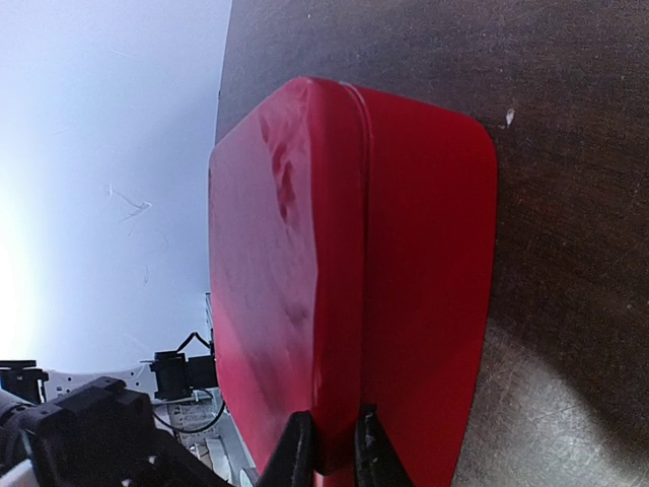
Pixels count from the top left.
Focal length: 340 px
Question: Tell me the distance from the viewpoint to the spot at column 168, row 148.
Answer: 60.9 centimeters

Question: Of the spot at column 248, row 379 and the spot at column 480, row 334, which one is farther from the camera?
Answer: The spot at column 248, row 379

Question: Is it the case that the spot at column 503, row 50 is closer to the camera than the spot at column 83, row 302?
Answer: Yes

Question: Depth reading at the spot at column 203, row 259?
Answer: 71.8 centimeters

Question: how far away is the spot at column 322, row 169 from the camera in this shot
Answer: 7.6 centimeters

Question: Give the 3D distance separating the spot at column 322, row 169 and the spot at column 248, row 379.
Answer: 11.2 centimeters

Question: Compute the norm of the vector from the spot at column 83, row 302 to the spot at column 503, row 50.
Answer: 82.3 centimeters

